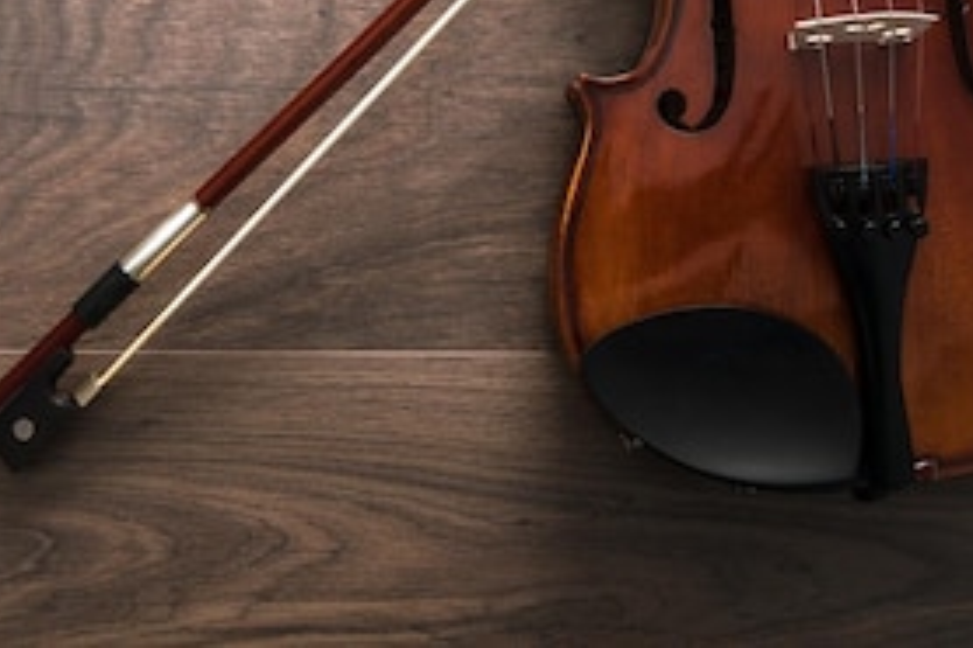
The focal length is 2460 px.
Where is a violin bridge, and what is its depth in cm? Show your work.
Location: (859, 29)
Edges: (789, 36), (936, 22)
Span in pixels = √((936 − 789)² + (36 − 22)²) = 148 px
Actual span ≈ 5.1 cm
Distance from the camera = focal length × actual span / span in pixels = 2460 × 5.1 / 148 = 84.8 cm
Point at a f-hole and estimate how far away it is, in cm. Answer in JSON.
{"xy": [719, 33], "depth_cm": 85.9}
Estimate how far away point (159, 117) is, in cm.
95.0
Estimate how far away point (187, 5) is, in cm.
95.7
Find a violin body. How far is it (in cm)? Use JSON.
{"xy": [834, 68], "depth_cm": 86.1}
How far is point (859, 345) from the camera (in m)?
0.858
